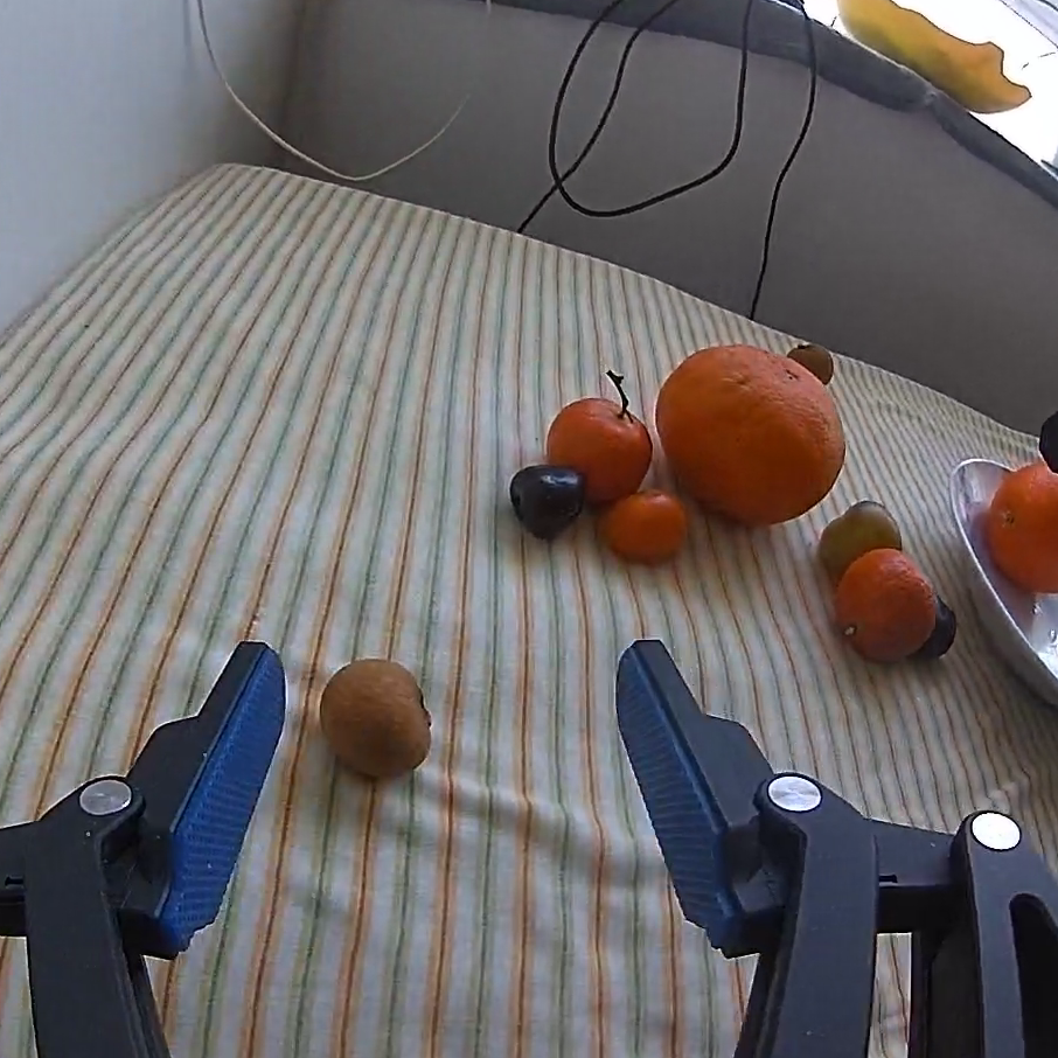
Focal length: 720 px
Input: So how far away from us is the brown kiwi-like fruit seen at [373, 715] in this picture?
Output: 0.145 m
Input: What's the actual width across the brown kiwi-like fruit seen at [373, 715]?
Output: 0.023 m
